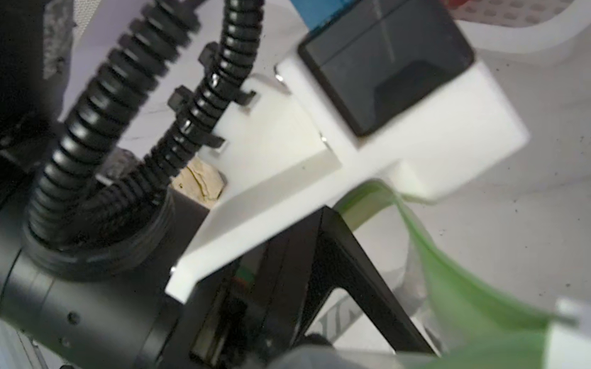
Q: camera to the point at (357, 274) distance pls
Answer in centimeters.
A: 17.2 centimeters
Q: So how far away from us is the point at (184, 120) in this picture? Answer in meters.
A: 0.120 meters
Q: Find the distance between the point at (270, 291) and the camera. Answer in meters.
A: 0.137 meters
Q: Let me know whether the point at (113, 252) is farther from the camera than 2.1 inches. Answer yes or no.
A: Yes
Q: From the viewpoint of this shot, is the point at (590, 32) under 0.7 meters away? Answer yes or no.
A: Yes
